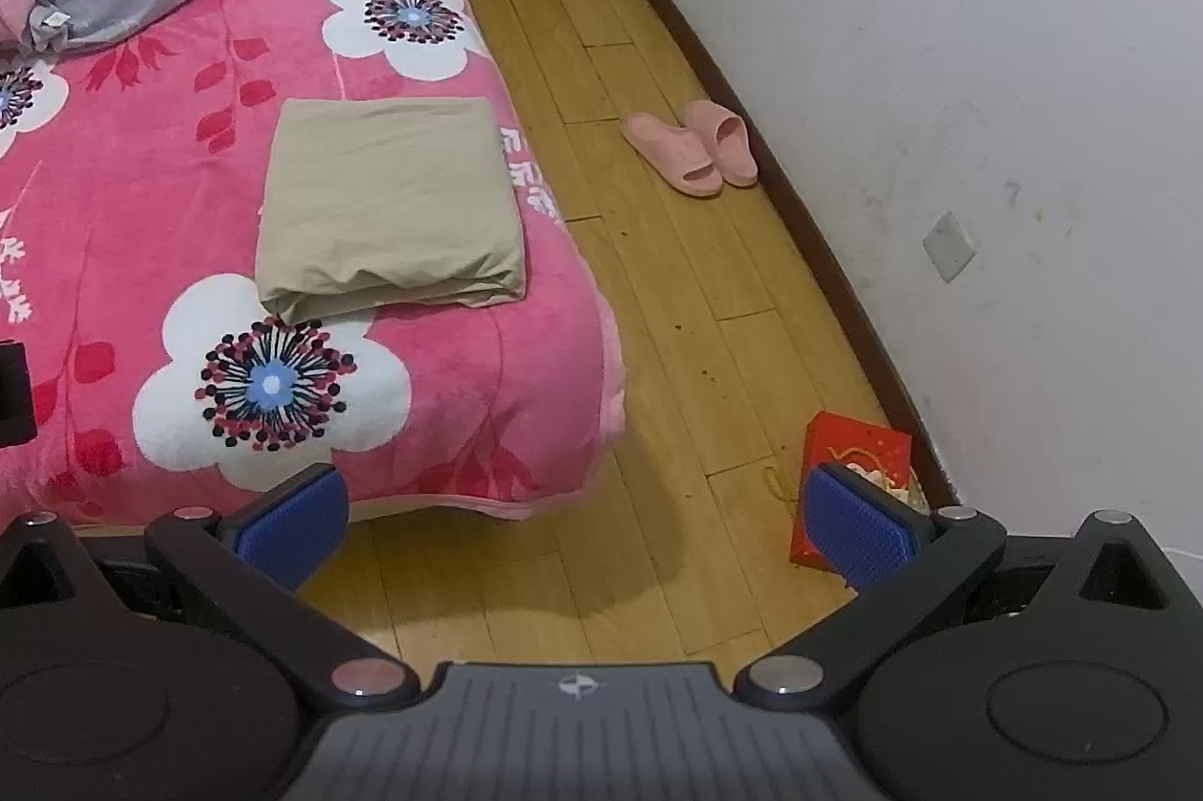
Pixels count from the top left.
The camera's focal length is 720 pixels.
- Someone sharing the camera's viewpoint is told to glance toward the red packet at (836, 439). With 12 o'clock straight ahead, should they glance nearer 3 o'clock or 9 o'clock?
1. 9 o'clock
2. 3 o'clock
- 2
- If this photo were cropped to just its right half, would most of the beige cloth at (390, 202) survive the crop?
1. no
2. yes
- 1
